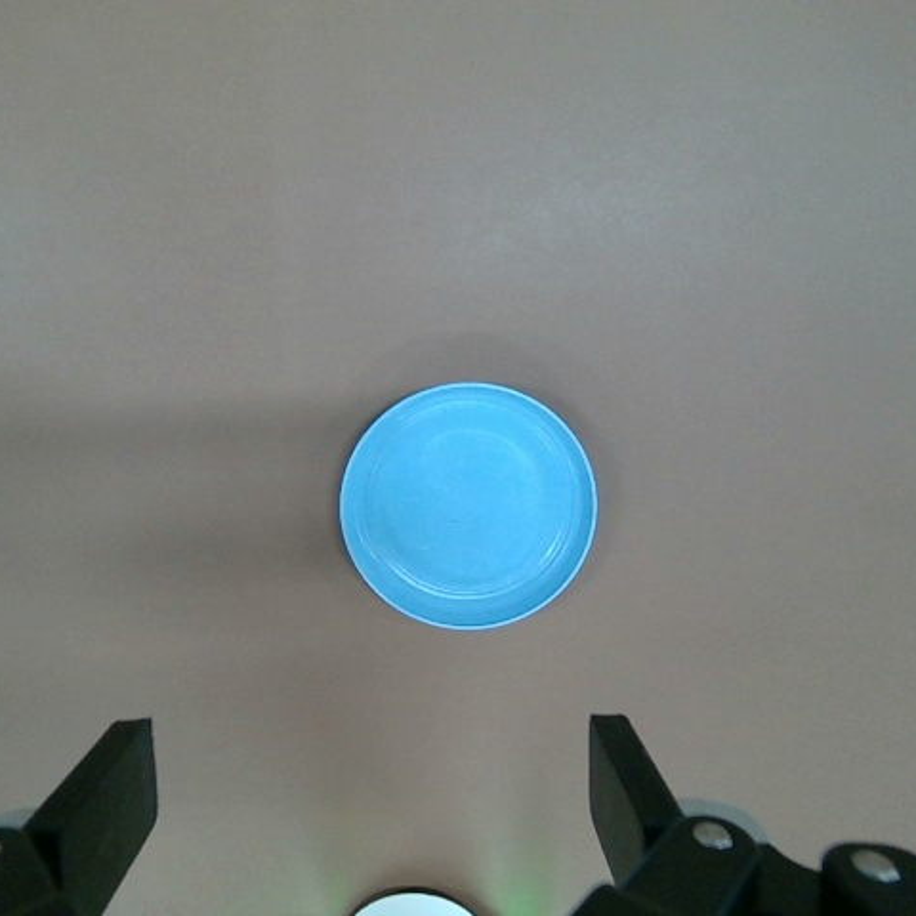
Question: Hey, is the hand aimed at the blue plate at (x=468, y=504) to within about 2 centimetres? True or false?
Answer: false

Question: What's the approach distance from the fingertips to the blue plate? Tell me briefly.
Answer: Roughly 42.1 centimetres ahead of the tips.

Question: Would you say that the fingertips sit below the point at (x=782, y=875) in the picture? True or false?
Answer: False.

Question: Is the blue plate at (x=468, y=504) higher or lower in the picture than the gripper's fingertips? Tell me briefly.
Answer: The blue plate at (x=468, y=504) is higher in the picture.

